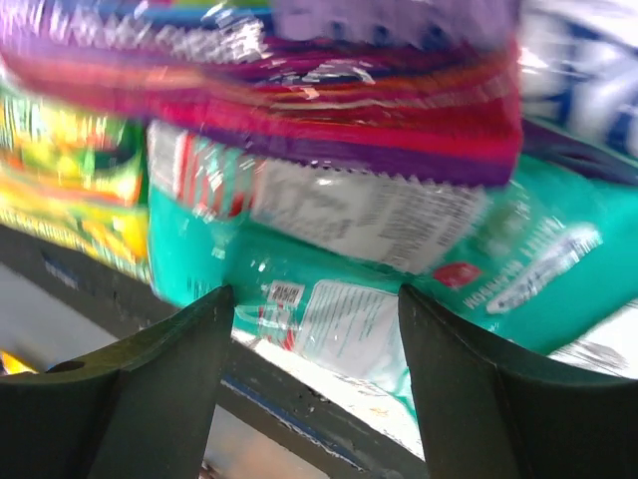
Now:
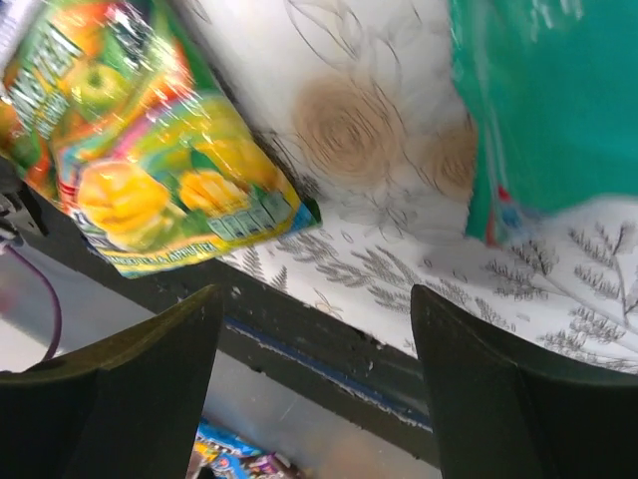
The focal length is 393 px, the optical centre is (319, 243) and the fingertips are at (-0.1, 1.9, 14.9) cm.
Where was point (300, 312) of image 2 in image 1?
[260, 364]
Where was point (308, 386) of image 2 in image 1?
[252, 416]
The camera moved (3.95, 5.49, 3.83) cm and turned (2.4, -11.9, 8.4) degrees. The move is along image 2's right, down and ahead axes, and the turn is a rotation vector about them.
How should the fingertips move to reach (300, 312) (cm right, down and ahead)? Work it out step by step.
Same point in image 1: (260, 364)
Lens distortion: small
Without the rotation = (260, 364) rotated by (-2.4, 11.9, -8.4) degrees = (361, 383)
Parallax in y = 383 − 312 = 71 px
Pixels from centre = 383 − 243 = 140 px
Depth = (focal length × move down − pixels from centre × move ahead) ÷ parallax = (393 × 5.49 − 140 × 3.83) ÷ 71 = (2157.57 − 536.2) ÷ 71 = 1621.37 ÷ 71 = 22.8 cm
Right of the camera = (x − centre x) × depth ÷ focal length = (300 − 319) × 22.8 ÷ 393 = -1.1 cm
Down from the camera = (y − centre y) × depth ÷ focal length = (312 − 243) × 22.8 ÷ 393 = 4.0 cm
From the fingertips = (right, down, depth) − fingertips = (-1.1, 4.0, 22.8) − (-0.1, 1.9, 14.9) = (-1.0, 2.1, 7.9) cm
Between the fingers? no
